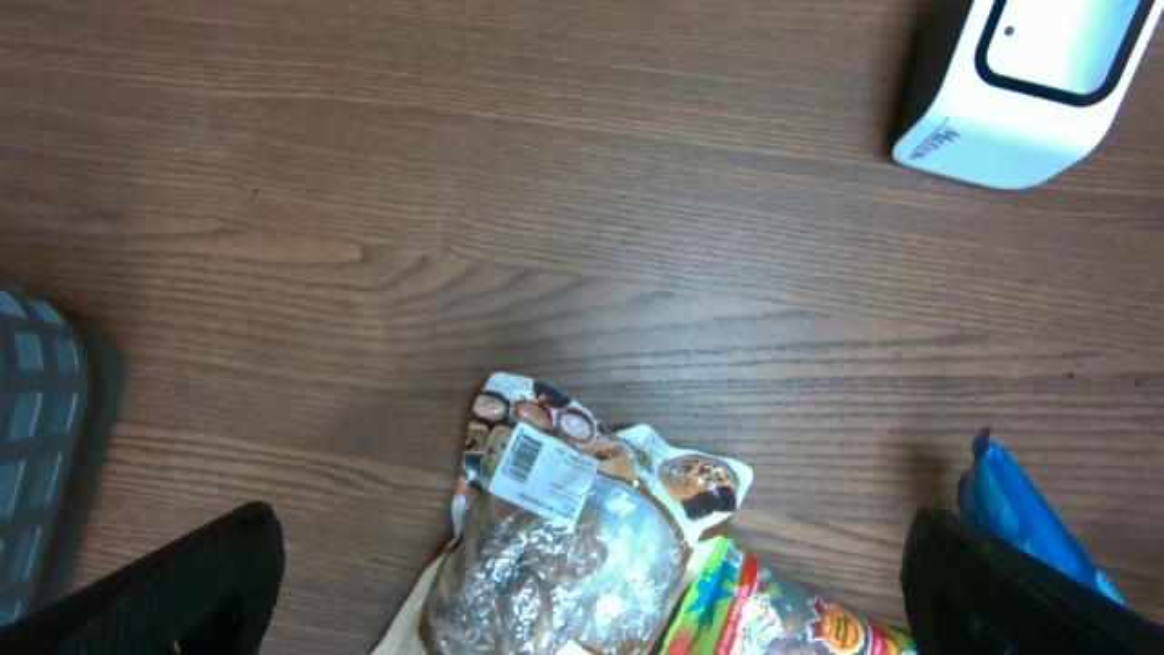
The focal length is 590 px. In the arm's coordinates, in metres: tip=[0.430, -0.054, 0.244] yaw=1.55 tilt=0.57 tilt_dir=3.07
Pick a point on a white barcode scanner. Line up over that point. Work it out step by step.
White barcode scanner: at (1015, 117)
Spot straight below the gripper: (568, 439)
Offset right in the image ≈ 0.229 m
Offset up in the image ≈ 0.167 m
Image right, in the arm's axes = (cos(yaw), sin(yaw)) = (cos(1.55), sin(1.55)) = (0.021, 1.000)
Image up, in the arm's axes = (-sin(yaw), cos(yaw)) = (-1.000, 0.021)
Move = offset right · image right + offset up · image up = 0.229 · (0.021, 1.000) + 0.167 · (-1.000, 0.021) = (-0.162, 0.233) m
Goal = tip + move = (0.430, -0.054) + (-0.162, 0.233) = (0.268, 0.179) m
Distance to move = √((-0.162)² + 0.233²) = 0.284 m
Lined up to begin with (within 0.02 m)? 0.284 ≥ 0.02, so no
